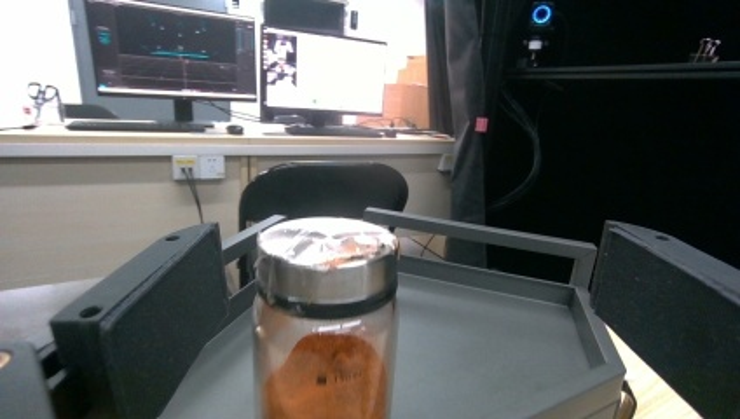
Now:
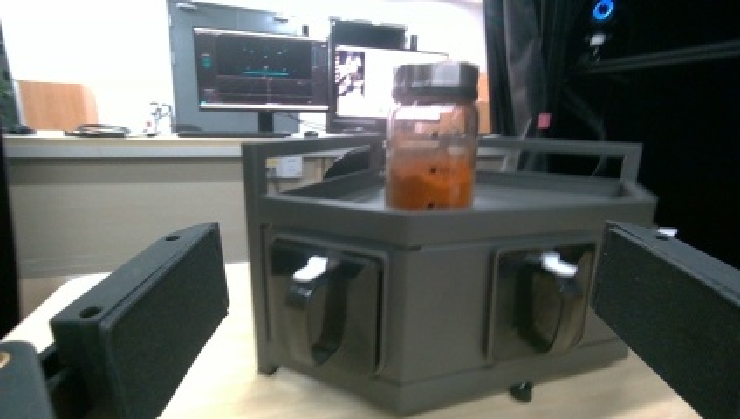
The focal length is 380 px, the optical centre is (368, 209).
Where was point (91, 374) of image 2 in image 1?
on the gripper
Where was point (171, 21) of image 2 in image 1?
out of view
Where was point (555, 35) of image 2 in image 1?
[495, 37]
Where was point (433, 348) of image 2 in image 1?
out of view
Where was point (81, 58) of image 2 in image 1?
out of view
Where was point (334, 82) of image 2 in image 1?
[262, 69]
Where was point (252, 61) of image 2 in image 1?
[163, 40]
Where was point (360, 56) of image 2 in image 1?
[291, 41]
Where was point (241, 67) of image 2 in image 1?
[150, 45]
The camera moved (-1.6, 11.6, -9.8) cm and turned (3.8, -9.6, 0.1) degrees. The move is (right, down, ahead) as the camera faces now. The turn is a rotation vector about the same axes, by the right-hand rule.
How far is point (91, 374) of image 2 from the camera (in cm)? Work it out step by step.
Match in image 1: it moves with the camera, so can't triangulate
Estimated depth ≈ 5.8 cm
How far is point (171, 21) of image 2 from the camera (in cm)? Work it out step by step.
Match in image 1: out of view, so can't triangulate
Estimated depth ≈ 332.7 cm
